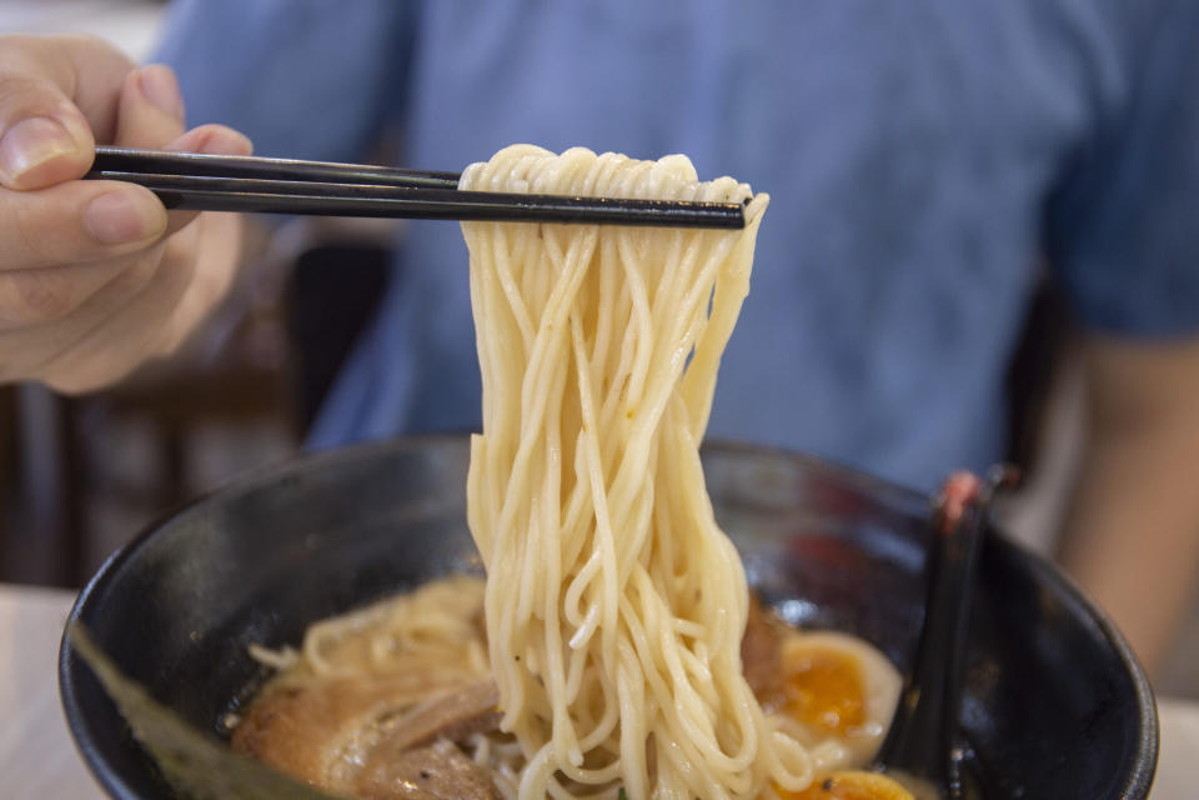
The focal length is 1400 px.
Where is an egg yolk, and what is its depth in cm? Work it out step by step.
Pixel: (822, 689)
Opposite edges: (786, 649), (856, 725)
Size in pixels = √((856 − 786)² + (725 − 649)²) = 103 px
True size ≈ 2.6 cm
Depth = focal length × true size / size in pixels = 1400 × 2.6 / 103 = 35.3 cm
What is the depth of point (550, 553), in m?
0.303
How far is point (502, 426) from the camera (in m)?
0.307
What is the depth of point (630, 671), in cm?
30.6
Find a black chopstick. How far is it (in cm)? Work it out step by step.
Pixel: (376, 193)
Opposite edges: (91, 173), (741, 223)
Size in pixels = √((741 − 91)² + (223 − 173)²) = 652 px
True size ≈ 12.9 cm
Depth = focal length × true size / size in pixels = 1400 × 12.9 / 652 = 27.7 cm
